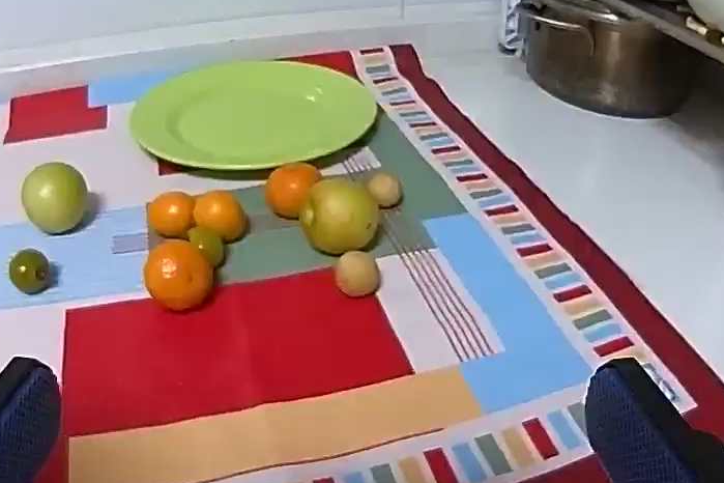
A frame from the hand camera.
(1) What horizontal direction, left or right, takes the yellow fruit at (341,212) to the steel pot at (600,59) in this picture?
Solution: Right
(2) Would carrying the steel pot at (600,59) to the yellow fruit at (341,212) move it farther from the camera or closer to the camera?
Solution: Closer
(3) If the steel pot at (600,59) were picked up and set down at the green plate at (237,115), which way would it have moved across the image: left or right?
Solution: Left
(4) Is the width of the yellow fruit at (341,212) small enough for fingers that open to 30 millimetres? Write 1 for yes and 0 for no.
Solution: 0
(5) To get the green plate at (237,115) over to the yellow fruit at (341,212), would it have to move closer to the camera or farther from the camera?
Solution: Closer
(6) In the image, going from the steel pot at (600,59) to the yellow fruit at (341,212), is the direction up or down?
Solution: Down
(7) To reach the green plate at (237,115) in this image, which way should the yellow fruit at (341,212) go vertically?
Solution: Up
